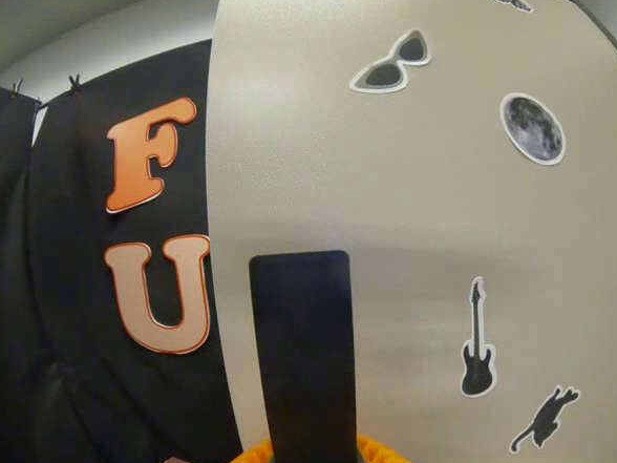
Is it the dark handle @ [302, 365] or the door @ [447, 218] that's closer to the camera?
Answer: The dark handle is closer.
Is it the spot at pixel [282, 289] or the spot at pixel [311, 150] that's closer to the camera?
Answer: The spot at pixel [282, 289] is closer.
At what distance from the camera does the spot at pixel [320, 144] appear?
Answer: 18.1 cm from the camera.
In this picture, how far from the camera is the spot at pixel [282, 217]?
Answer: 17.3 cm or so.
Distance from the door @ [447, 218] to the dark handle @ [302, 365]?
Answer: Looks like 11.8 cm.
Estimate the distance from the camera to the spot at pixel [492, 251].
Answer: About 17.3 cm.
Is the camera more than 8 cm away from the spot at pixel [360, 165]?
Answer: yep
